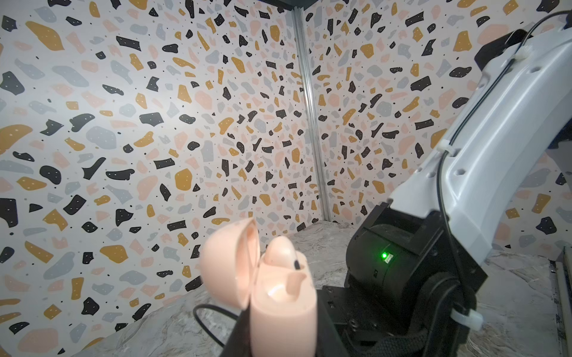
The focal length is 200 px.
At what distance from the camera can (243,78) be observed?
30.16 inches

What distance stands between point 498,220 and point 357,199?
805 millimetres

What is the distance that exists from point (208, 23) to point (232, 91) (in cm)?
20.9

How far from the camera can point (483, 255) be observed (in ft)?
0.454

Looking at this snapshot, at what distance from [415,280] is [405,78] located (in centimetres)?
77.3

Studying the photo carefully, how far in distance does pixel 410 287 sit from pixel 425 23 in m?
0.822

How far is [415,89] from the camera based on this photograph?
67.8 cm

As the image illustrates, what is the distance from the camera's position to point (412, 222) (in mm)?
154

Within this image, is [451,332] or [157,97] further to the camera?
[157,97]

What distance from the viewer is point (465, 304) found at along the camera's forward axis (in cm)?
12.3

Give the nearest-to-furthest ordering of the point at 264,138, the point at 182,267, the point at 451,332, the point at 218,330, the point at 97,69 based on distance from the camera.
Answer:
1. the point at 451,332
2. the point at 218,330
3. the point at 97,69
4. the point at 182,267
5. the point at 264,138

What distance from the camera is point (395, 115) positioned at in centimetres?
73.7

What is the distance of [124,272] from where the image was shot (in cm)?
55.1

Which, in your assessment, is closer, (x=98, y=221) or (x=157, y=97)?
(x=98, y=221)

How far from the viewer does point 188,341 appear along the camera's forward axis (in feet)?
1.465

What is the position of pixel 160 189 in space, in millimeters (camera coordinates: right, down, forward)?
(-366, 3, 603)

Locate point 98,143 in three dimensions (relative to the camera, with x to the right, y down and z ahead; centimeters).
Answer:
(-46.8, -10.7, 51.2)
